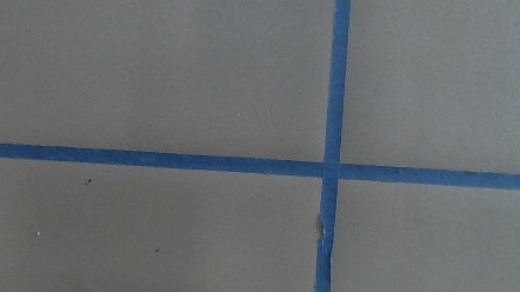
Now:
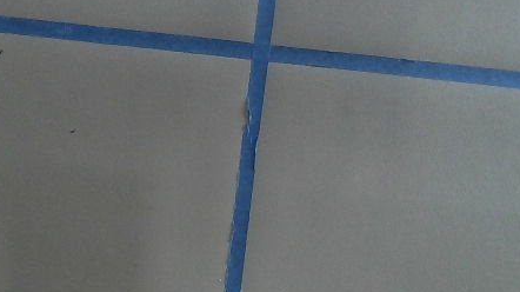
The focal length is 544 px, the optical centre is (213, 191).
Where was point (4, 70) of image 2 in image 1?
[93, 196]
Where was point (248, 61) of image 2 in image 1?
[319, 179]
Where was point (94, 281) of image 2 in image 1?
out of view
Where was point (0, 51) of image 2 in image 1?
[89, 179]
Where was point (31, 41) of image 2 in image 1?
[117, 170]
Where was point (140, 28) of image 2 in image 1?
[217, 154]
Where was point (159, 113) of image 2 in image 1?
[237, 231]
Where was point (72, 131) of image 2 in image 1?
[156, 250]
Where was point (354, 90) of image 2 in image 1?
[422, 202]
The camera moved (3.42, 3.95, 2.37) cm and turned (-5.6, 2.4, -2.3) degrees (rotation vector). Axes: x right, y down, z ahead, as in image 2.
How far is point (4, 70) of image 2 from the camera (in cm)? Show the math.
In image 1: (93, 196)
Lens distortion: small
With the camera's turn undone = (93, 196) rotated by (5.6, -2.4, 2.3) degrees = (69, 137)
Shift in y = 137 - 70 = 67 px
Pixels from centre = 137 - 191 = -54 px
Depth = (focal length * move down - pixels from centre * move ahead) / shift = (544 * 3.95 - (-54) * 2.37) / 67 = (2148.8 - (-127.98)) / 67 = 2276.78 / 67 = 34.0 cm
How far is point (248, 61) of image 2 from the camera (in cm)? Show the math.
In image 1: (319, 179)
Lens distortion: small
With the camera's turn undone = (319, 179) rotated by (5.6, -2.4, 2.3) degrees = (298, 130)
Shift in y = 130 - 61 = 69 px
Pixels from centre = 130 - 191 = -61 px
Depth = (focal length * move down - pixels from centre * move ahead) / shift = (544 * 3.95 - (-61) * 2.37) / 69 = (2148.8 - (-144.57)) / 69 = 2293.37 / 69 = 33.2 cm
